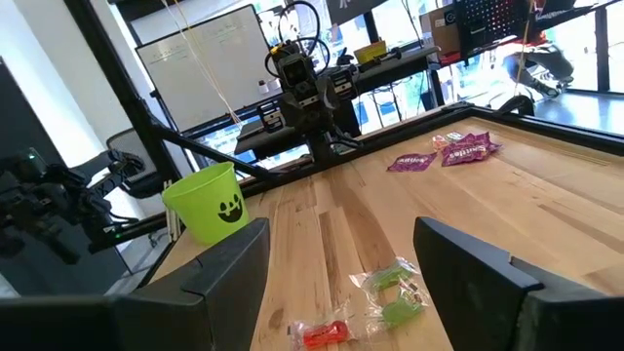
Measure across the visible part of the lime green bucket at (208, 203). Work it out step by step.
Actual span ≈ 12.0 cm
Opposite edges: (181, 219), (240, 190)
Apparent span = √((240 - 181)² + (219 - 190)²) = 66 px
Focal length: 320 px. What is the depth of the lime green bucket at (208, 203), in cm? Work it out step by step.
Distance = focal length × actual span / apparent span = 320 × 12.0 / 66 = 58.2 cm
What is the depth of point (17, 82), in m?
2.518
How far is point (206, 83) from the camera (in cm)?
316.5
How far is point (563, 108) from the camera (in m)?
2.757
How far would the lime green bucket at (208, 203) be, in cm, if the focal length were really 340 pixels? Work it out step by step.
Distance = focal length × actual span / apparent span = 340 × 12.0 / 66 = 61.8 cm
